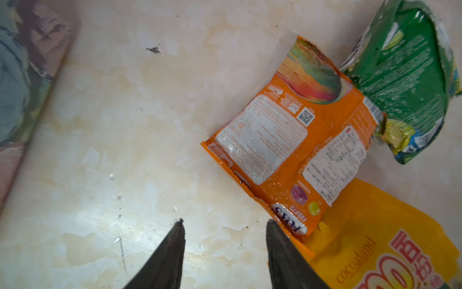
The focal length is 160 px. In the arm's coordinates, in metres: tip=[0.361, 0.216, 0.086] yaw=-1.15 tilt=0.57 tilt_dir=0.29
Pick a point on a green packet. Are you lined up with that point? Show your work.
Green packet: at (405, 75)
Going straight down, the gripper lands at: (216, 196)
Offset right in the picture ≈ 0.173 m
Offset up in the picture ≈ 0.109 m
Picture right, in the arm's axes = (cos(yaw), sin(yaw)) = (cos(-1.15), sin(-1.15)) = (0.408, -0.913)
Picture up, in the arm's axes = (-sin(yaw), cos(yaw)) = (0.913, 0.408)
Move = offset right × picture right + offset up × picture up = 0.173 × (0.408, -0.913) + 0.109 × (0.913, 0.408) = (0.170, -0.113) m
Target = tip + move = (0.361, 0.216) + (0.170, -0.113) = (0.531, 0.103) m
Distance to move = √(0.170² + (-0.113)²) = 0.204 m
Lined up (within 0.02 m)? 0.204 ≥ 0.02, so no
